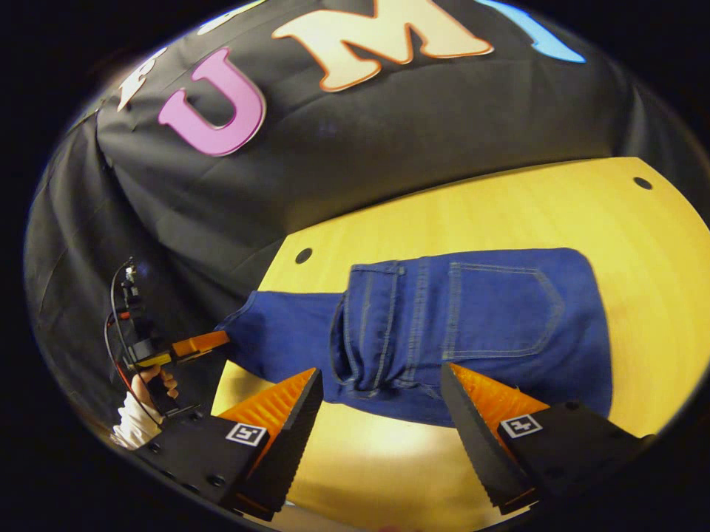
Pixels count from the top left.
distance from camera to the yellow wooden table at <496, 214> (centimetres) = 38
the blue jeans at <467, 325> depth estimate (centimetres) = 22
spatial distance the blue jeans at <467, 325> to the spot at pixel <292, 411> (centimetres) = 19
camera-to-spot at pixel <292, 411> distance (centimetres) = 9
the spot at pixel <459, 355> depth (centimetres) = 20
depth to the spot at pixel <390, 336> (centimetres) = 24
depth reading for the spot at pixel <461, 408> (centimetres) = 9
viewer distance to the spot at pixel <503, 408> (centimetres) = 7
